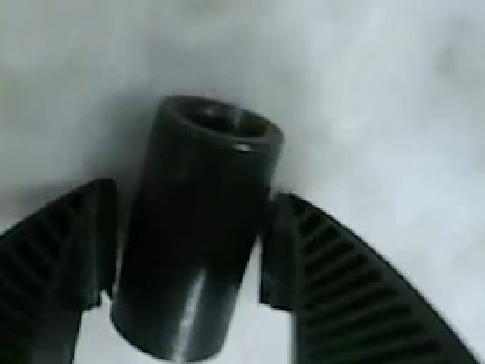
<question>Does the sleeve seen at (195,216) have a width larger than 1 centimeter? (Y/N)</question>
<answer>Y</answer>
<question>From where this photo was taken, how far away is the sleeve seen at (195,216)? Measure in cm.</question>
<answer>11.9 centimeters</answer>
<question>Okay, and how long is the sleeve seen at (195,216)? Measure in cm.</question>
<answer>4.1 centimeters</answer>
